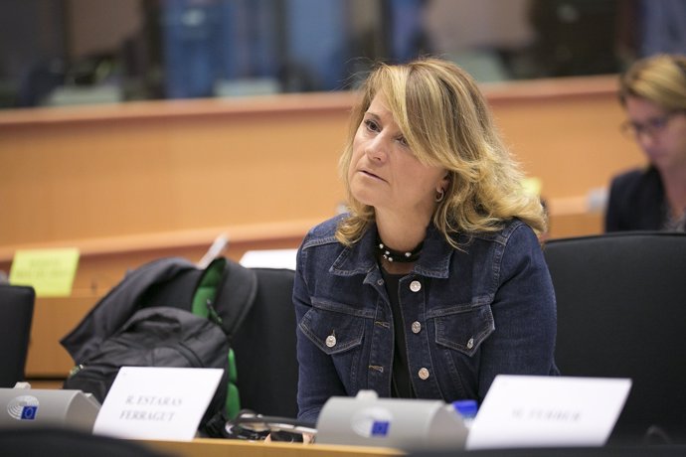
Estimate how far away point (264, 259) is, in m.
5.965
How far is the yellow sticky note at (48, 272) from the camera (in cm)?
665.6
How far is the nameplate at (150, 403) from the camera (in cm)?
359.6
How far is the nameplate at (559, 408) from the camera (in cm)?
297.9
